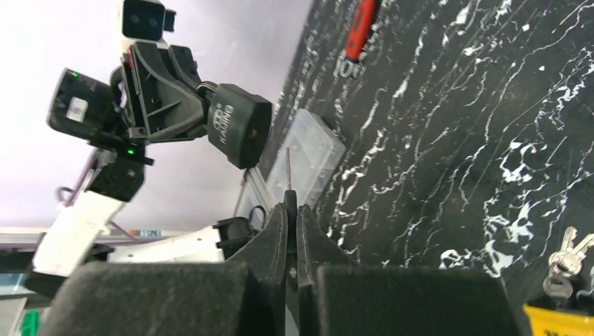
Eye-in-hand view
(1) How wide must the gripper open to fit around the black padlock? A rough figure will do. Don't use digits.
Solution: Fifty-three millimetres
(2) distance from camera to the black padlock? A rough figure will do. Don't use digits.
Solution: Two hundred thirty millimetres
